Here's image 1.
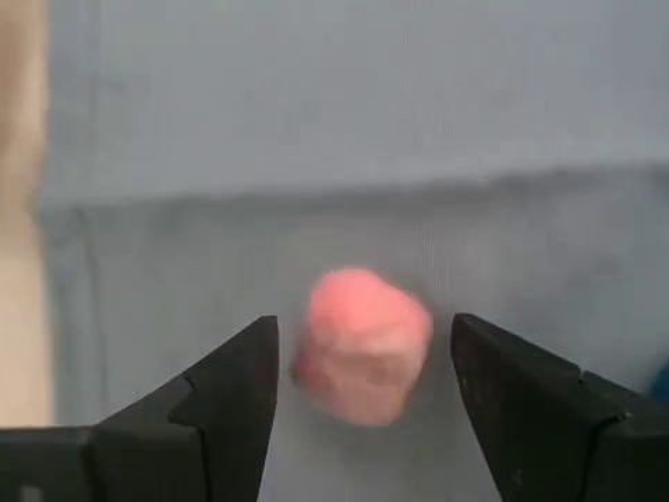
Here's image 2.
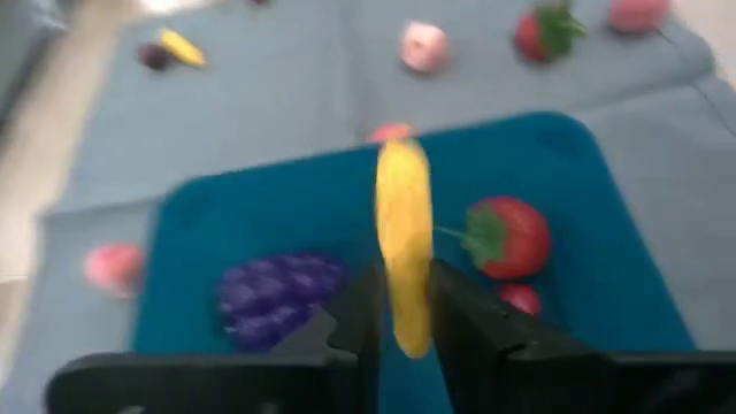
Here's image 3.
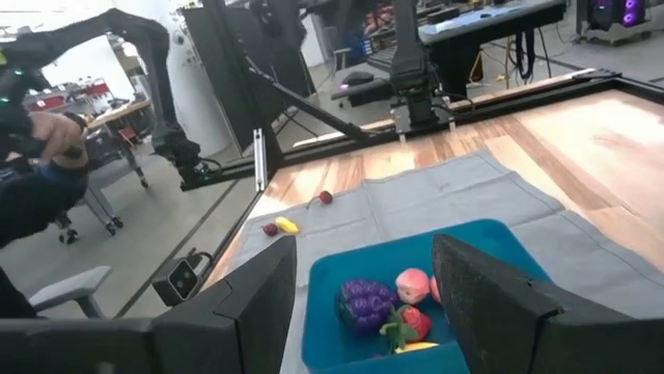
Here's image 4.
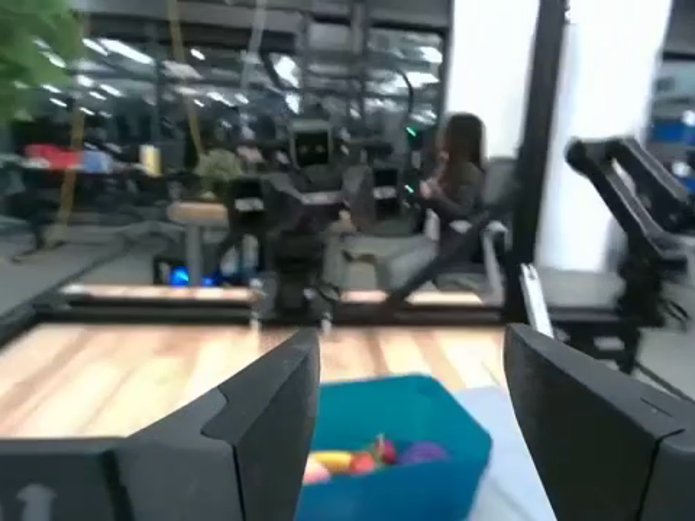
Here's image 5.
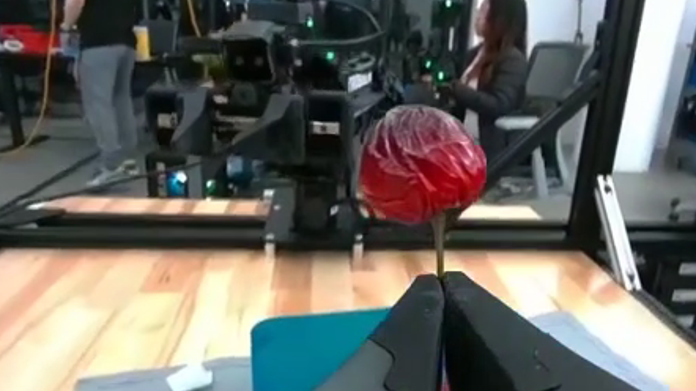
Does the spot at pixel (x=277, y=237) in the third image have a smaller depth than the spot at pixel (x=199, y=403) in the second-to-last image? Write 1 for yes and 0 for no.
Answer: 0
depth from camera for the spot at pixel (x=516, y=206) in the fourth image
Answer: 72.9 cm.
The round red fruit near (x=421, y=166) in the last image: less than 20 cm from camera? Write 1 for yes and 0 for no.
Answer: 1
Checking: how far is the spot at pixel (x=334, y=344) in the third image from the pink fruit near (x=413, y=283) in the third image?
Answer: 8.9 cm.
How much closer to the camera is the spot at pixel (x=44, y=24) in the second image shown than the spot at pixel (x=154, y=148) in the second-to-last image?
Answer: 337.2 cm.
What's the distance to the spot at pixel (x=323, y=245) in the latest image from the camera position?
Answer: 64.4 cm.
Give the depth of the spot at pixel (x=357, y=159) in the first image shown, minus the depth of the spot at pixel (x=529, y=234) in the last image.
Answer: -57.8 cm.
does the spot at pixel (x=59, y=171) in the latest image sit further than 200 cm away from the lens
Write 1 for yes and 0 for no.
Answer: 1
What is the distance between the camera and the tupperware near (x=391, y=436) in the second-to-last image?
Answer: 43.2 cm.
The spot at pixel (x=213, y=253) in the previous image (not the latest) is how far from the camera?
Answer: 241.2 cm.
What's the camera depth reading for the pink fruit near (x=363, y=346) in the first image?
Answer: 10.5 cm.
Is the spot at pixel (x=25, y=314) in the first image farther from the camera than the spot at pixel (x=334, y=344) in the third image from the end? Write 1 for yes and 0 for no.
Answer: 0
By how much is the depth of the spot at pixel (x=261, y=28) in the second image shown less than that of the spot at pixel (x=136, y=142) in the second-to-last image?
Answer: 356.2 cm.
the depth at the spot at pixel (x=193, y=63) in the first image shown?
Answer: 12.5 cm.
